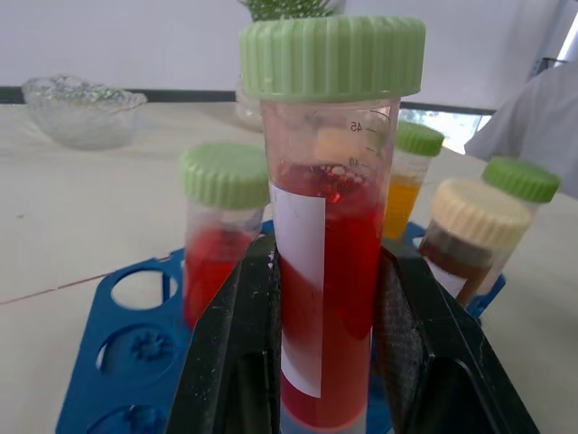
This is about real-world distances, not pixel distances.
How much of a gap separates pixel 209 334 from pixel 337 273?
0.092 ft

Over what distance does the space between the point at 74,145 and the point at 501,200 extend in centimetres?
41.9

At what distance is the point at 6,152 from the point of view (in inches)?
14.51

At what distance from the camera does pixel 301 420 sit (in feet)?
0.309

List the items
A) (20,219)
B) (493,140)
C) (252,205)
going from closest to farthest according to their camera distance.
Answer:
(252,205), (20,219), (493,140)

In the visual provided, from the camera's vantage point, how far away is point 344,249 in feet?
0.234

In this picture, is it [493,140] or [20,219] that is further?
[493,140]

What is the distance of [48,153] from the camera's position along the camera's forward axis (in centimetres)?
37.9

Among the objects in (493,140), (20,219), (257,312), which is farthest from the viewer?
(493,140)

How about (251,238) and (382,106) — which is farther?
(251,238)

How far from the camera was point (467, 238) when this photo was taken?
129 mm

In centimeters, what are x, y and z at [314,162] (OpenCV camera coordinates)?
(0.5, -1.0, 6.5)

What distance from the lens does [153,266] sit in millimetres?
178

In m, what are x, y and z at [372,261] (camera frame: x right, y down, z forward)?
(0.018, 0.009, 0.077)

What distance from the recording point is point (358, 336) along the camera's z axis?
0.084 meters

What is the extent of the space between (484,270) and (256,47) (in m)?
0.124

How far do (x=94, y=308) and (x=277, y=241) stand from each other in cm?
11.3

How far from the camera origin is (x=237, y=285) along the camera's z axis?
0.070 metres

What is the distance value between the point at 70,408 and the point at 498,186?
205mm

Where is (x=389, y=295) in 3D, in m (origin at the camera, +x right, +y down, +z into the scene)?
(0.021, 0.016, 0.074)

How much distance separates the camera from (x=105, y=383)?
0.396 ft

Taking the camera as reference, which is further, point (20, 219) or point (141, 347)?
point (20, 219)

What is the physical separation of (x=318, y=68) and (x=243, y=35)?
16mm
